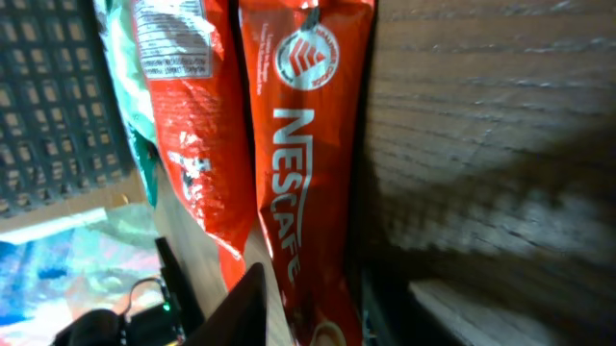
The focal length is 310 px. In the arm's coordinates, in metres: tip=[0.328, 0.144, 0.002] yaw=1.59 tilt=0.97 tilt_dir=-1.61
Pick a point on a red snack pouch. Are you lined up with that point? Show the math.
Red snack pouch: pixel (183, 29)
Where the gripper would land if lowered vertically: (304, 286)
Offset right in the picture ≈ -0.073 m
Offset up in the picture ≈ 0.073 m
Picture right, in the arm's axes = (cos(yaw), sin(yaw)) = (cos(1.59), sin(1.59)) = (-0.019, 1.000)
Picture up, in the arm's axes = (-sin(yaw), cos(yaw)) = (-1.000, -0.019)
Move = offset right · picture right + offset up · picture up = -0.073 · (-0.019, 1.000) + 0.073 · (-1.000, -0.019) = (-0.072, -0.074) m
Goal = tip + move = (0.328, 0.144) + (-0.072, -0.074) = (0.256, 0.070) m
Length of the move = √((-0.072)² + (-0.074)²) = 0.103 m
Lined up (within 0.02 m)? 0.103 ≥ 0.02, so no
